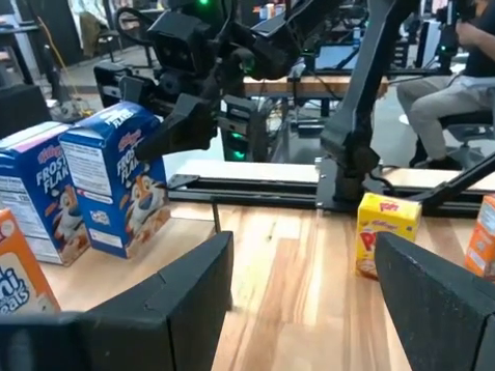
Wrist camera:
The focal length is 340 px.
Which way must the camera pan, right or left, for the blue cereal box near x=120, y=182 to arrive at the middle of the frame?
left
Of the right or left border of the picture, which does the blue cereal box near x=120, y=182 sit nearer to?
left
